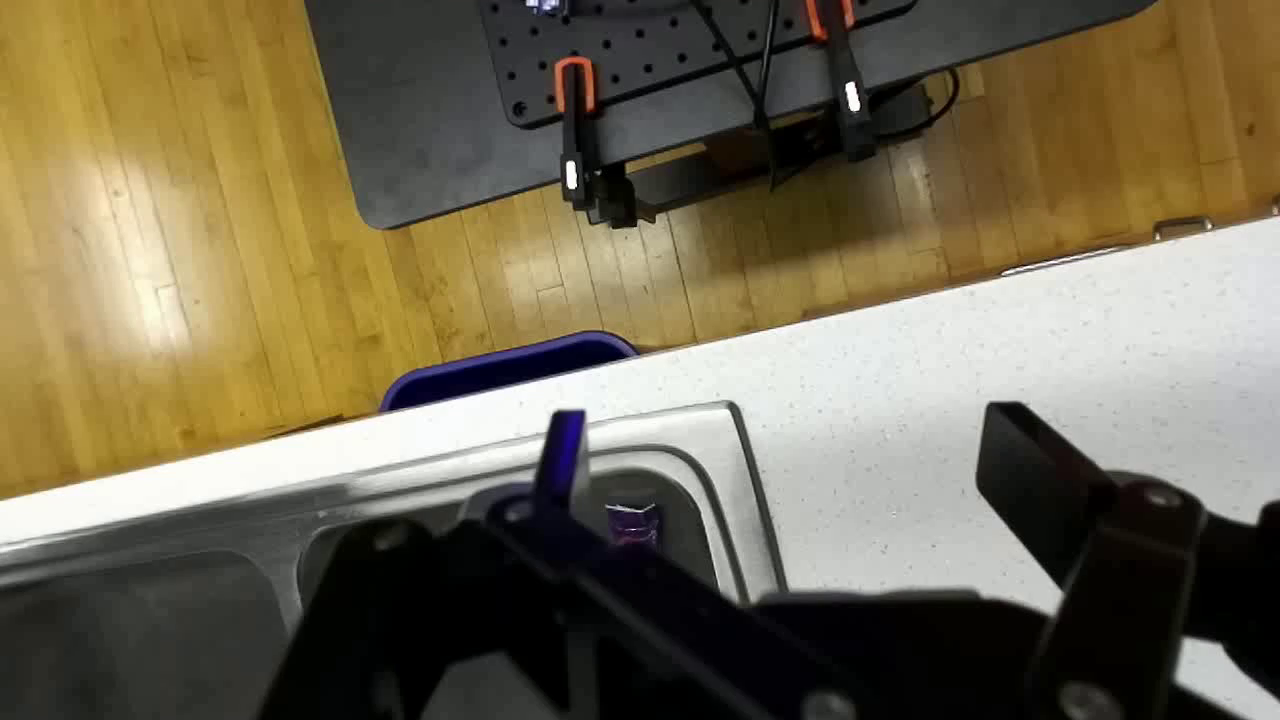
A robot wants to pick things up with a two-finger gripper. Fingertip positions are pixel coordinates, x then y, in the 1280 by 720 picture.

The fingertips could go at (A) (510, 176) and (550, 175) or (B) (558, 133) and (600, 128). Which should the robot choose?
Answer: B

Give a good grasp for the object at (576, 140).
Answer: [[558, 138], [601, 129]]

